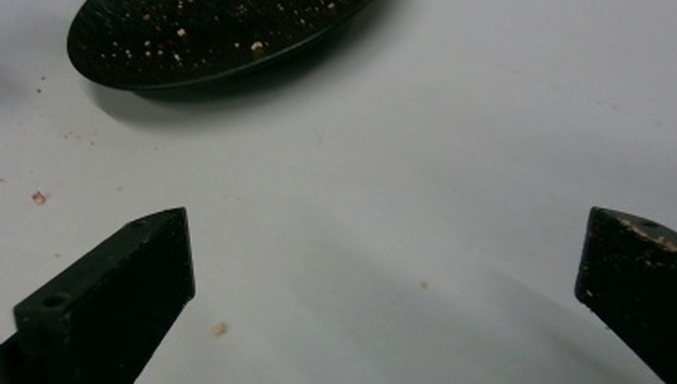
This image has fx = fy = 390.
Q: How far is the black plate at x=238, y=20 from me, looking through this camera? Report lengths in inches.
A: Approx. 9.0 in.
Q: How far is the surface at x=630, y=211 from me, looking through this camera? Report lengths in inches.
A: Approx. 4.9 in.
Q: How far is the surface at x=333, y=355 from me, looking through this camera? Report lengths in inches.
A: Approx. 4.7 in.
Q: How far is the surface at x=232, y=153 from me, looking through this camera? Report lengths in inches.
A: Approx. 7.1 in.
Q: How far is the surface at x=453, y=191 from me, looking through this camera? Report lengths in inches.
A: Approx. 5.6 in.
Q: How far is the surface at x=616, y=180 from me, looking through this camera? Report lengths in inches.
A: Approx. 5.2 in.
